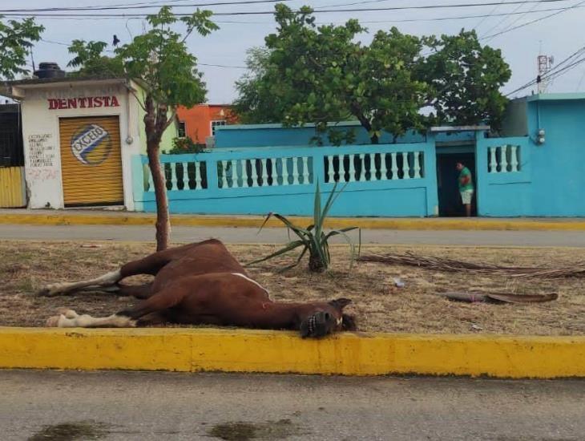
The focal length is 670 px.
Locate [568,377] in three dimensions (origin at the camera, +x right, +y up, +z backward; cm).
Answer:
(178, -101, -432)

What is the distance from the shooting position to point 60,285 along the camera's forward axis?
578 centimetres

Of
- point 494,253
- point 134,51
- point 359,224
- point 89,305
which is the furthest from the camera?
point 359,224

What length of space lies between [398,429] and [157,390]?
1.46 meters

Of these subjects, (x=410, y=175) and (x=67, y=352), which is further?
(x=410, y=175)

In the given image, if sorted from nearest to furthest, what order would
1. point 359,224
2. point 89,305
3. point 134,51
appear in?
point 89,305
point 134,51
point 359,224

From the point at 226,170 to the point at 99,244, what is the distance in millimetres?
8147

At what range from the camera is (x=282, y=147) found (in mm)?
18969

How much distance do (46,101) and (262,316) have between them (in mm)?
13935

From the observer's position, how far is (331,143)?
18438 millimetres

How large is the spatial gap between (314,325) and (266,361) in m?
0.43

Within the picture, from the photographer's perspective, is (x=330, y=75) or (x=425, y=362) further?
(x=330, y=75)

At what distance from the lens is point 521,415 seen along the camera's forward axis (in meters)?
3.66

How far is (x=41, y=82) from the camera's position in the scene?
635 inches

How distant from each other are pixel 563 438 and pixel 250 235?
9.50 m

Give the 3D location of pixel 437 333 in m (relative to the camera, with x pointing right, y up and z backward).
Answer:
(0.99, -0.77, -4.59)

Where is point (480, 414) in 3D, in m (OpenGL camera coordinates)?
(1.03, -1.06, -3.67)

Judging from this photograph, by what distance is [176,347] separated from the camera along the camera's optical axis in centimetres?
431

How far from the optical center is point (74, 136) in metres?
16.9

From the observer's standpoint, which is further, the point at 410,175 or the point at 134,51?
the point at 410,175

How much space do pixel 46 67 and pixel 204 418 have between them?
53.1 feet

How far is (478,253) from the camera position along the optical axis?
8641mm

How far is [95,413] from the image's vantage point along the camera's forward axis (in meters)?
3.62
